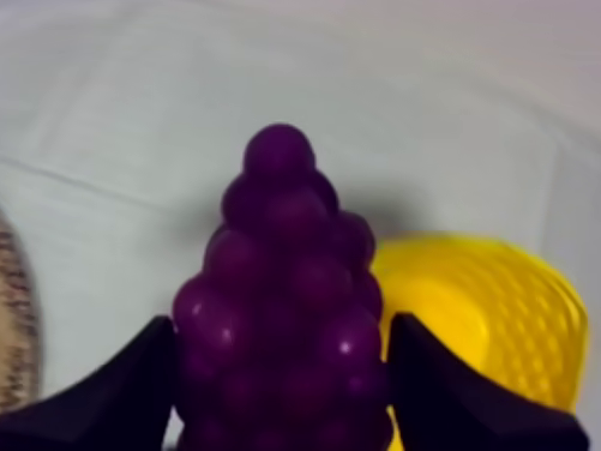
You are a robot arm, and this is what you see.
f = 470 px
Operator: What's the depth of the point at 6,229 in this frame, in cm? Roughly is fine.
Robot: 33 cm
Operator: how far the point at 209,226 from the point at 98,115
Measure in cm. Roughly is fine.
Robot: 14 cm
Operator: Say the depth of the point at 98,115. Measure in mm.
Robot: 365 mm
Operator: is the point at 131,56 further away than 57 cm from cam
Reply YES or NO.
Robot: NO
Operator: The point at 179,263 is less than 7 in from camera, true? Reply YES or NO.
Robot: NO
